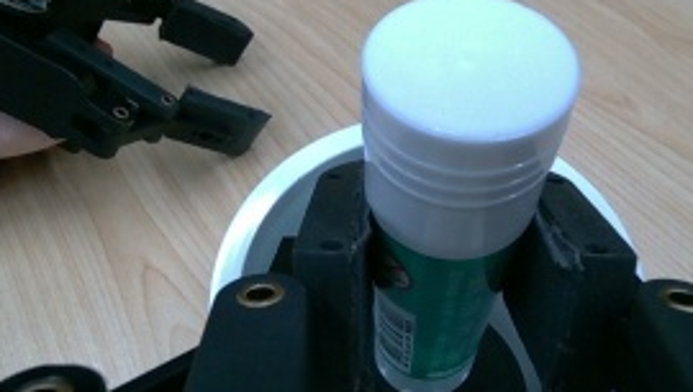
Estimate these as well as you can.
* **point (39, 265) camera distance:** 233 mm
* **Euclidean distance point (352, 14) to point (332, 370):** 270 mm
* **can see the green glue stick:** true
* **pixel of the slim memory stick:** not visible
